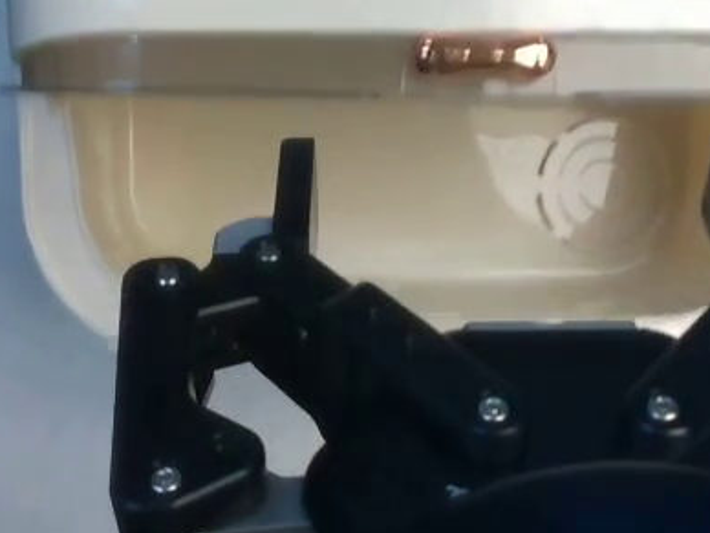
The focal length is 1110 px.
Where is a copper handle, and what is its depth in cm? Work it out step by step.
Position in the image: (527, 57)
Endpoints: (414, 57), (555, 57)
Apparent span = 555 - 414 = 141 px
Real span ≈ 4.3 cm
Distance from the camera = focal length * real span / apparent span = 1110 * 4.3 / 141 = 33.9 cm
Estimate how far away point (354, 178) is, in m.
0.615
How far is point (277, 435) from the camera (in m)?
0.632
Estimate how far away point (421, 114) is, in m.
0.612
